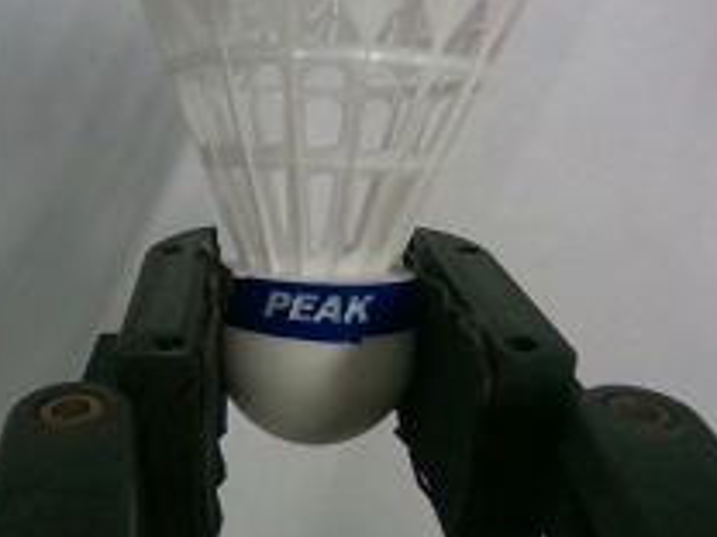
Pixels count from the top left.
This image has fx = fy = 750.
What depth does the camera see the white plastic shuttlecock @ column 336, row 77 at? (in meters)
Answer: 0.066
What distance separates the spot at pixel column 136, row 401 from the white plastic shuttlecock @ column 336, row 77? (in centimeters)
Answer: 3.5
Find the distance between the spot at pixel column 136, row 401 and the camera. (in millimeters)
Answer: 69
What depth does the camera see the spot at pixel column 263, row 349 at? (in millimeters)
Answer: 78
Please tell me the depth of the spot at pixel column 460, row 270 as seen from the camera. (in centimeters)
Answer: 8.8
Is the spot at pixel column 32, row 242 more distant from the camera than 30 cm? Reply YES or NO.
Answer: NO
